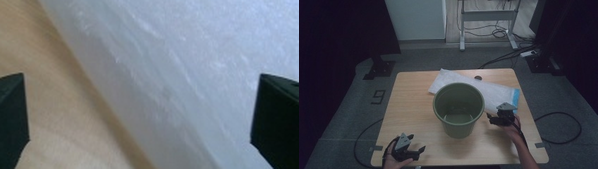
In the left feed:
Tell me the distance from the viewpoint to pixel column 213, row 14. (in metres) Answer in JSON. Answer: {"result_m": 0.203}
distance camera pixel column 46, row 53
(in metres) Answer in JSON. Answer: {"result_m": 0.162}
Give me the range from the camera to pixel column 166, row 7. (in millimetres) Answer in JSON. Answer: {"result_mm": 198}
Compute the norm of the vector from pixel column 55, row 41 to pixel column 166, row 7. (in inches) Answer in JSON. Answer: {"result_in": 3.0}
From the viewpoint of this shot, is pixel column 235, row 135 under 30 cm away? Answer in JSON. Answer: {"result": true}
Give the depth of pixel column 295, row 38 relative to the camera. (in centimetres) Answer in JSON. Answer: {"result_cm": 19.9}
